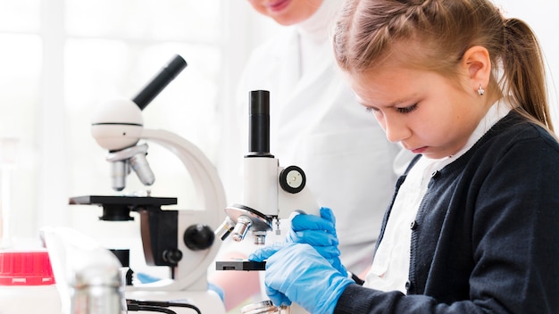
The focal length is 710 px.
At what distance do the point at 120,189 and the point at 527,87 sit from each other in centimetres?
90

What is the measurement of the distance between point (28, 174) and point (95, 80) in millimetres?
491

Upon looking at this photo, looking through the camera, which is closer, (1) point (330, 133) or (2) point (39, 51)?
(1) point (330, 133)

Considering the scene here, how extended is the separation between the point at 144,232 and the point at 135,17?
1.81m

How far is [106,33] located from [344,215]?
1.70 metres

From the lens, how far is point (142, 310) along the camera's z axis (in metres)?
1.27

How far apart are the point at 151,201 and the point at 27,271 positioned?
41cm

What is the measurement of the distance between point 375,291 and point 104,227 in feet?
7.46

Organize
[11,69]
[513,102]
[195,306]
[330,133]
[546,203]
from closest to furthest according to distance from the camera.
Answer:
[546,203]
[513,102]
[195,306]
[330,133]
[11,69]

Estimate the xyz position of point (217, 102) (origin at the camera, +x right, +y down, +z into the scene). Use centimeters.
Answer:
(-29, -25, 329)

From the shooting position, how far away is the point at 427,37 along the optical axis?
106cm

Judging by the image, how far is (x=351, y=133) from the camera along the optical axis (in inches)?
75.8

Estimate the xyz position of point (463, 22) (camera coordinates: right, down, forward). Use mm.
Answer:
(277, -202, 1068)

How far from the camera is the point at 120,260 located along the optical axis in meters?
1.38

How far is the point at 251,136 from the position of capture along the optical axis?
1.19m

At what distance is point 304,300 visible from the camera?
1.07 m

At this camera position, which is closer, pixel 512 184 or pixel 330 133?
pixel 512 184

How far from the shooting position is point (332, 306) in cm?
104

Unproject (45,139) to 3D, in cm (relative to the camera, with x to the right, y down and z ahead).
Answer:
(-98, -7, 299)

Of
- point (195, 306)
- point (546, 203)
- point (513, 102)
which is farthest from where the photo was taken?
point (195, 306)

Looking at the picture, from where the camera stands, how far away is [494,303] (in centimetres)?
92

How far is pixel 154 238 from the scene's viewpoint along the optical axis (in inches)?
61.8

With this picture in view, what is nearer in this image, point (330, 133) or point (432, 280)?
point (432, 280)
